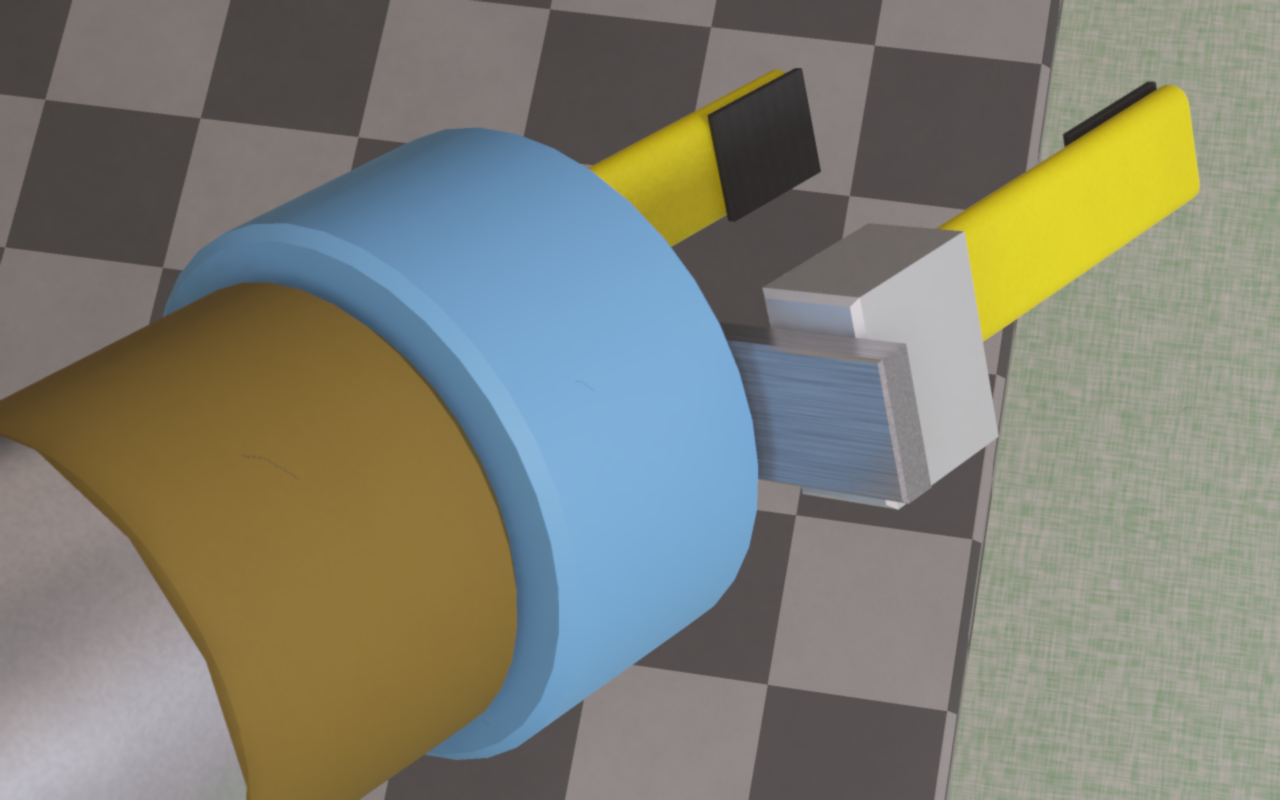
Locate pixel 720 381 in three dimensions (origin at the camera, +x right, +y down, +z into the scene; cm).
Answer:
(1.0, -0.2, 37.2)

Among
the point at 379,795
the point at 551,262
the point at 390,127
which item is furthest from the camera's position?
the point at 390,127

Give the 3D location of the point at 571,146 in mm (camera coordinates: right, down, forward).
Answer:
(-18, -68, 781)

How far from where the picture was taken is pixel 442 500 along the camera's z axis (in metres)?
0.35

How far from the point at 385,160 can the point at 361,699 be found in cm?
8.0

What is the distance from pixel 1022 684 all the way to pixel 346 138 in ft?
2.97

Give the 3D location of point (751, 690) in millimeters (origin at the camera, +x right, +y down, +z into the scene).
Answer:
(28, 72, 723)

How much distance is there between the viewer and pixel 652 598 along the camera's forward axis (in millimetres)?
372

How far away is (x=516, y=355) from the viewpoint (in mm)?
353

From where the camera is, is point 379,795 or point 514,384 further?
point 379,795

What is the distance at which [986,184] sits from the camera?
2.509 ft

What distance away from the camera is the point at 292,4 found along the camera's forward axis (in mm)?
805

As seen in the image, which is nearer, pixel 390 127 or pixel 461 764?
pixel 461 764

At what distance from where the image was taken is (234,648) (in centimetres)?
32.5

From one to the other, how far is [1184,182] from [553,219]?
120 millimetres

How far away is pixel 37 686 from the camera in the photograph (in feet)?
1.00

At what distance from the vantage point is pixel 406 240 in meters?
0.36

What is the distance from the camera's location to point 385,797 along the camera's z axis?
0.72 m

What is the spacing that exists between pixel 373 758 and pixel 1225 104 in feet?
4.74

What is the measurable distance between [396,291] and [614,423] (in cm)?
3.1

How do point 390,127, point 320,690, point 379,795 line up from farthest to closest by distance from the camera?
1. point 390,127
2. point 379,795
3. point 320,690

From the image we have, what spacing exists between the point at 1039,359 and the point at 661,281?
1.33m
